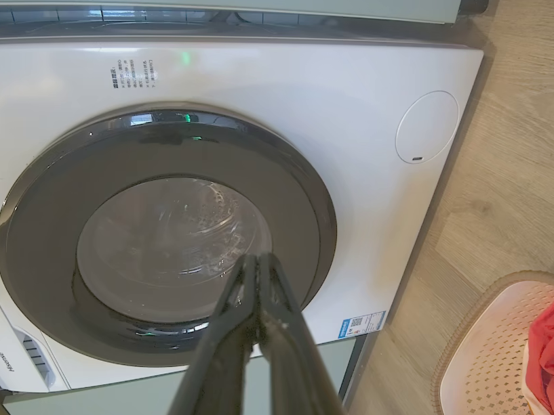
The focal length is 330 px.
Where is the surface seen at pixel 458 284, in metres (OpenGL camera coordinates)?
(0.327, -0.140, -0.623)

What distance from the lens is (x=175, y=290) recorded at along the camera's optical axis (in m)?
0.593

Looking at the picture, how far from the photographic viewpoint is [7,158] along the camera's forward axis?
39.0 cm

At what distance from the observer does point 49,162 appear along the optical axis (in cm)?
37.3

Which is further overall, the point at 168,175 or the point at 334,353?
the point at 334,353

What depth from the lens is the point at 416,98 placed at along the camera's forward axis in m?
0.509

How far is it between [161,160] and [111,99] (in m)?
0.091

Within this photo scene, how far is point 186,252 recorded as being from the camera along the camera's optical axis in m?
0.563

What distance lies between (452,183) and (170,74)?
0.508 meters

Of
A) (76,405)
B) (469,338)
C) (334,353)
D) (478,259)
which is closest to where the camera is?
(469,338)

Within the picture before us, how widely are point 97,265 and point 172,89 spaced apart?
1.002 ft

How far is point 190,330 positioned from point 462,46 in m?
0.645

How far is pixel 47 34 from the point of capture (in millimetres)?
351

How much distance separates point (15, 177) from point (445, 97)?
618 millimetres

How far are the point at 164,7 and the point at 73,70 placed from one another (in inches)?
5.00

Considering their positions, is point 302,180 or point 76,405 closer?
point 302,180

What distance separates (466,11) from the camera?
0.492 meters

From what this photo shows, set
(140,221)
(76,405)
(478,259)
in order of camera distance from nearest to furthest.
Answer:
(140,221), (478,259), (76,405)

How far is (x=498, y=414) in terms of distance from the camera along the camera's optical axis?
47.1 cm

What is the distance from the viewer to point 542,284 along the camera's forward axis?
0.341m

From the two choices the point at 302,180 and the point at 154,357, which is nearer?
the point at 302,180

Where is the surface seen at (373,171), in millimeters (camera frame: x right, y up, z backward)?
(154, 58, -552)

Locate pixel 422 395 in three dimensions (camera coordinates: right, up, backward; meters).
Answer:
(0.315, -0.410, -0.738)
